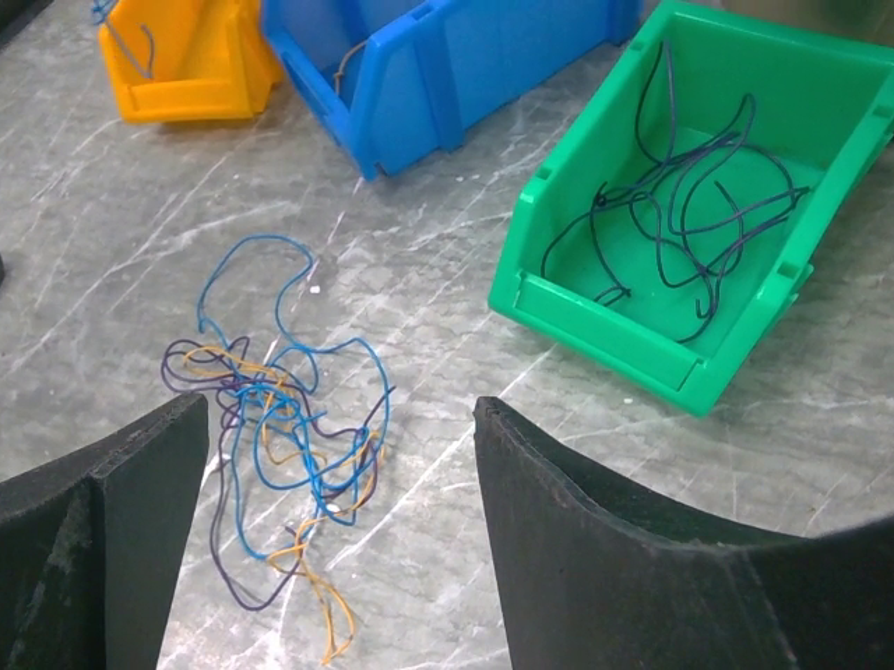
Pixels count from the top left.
Scanning this image right to left, as in Arabic, would you reach the orange bin located at (208, 91) before or after the centre?
Answer: After.
Would pulling the orange bin located at (208, 91) to the right bring it closer to the centre of the photo?
Answer: Yes.
